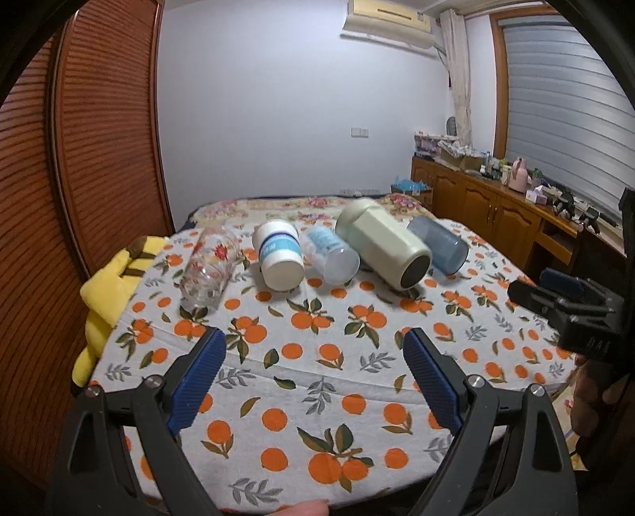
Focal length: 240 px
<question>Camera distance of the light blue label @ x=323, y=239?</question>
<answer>12.8 in</answer>
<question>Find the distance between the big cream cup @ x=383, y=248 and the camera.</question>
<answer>11.8 in</answer>
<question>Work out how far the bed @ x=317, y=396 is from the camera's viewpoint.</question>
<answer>7.5 in</answer>
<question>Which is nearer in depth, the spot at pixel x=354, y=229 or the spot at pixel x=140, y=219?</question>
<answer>the spot at pixel x=354, y=229</answer>
